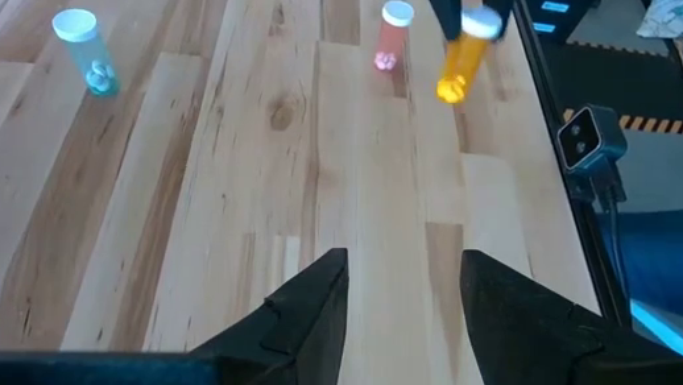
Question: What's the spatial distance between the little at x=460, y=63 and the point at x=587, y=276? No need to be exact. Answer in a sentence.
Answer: distance from the little at x=460, y=63 to the point at x=587, y=276 is roughly 20 cm

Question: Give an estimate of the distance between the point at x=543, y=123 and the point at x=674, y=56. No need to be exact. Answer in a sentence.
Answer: The point at x=543, y=123 and the point at x=674, y=56 are 221 cm apart.

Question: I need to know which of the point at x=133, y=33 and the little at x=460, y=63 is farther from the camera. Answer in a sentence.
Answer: Comparing the little at x=460, y=63 and the point at x=133, y=33, the more distant object is the point at x=133, y=33.

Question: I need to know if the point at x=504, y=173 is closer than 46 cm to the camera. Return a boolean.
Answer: True

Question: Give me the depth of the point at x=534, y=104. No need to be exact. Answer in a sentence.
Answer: Seen from the camera, the point at x=534, y=104 lies at a depth of 41 cm.

